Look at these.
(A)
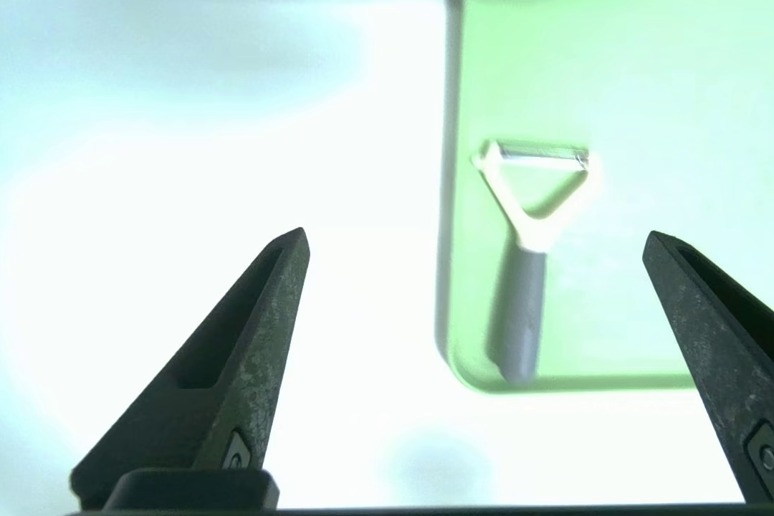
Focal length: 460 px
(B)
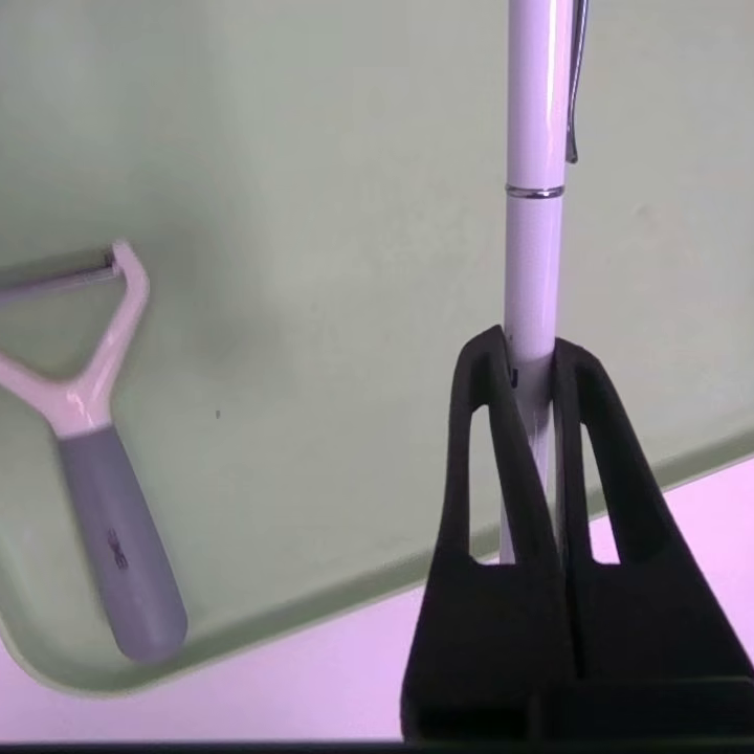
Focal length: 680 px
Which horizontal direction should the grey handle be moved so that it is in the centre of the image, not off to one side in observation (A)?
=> left
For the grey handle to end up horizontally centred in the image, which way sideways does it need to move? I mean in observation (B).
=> right
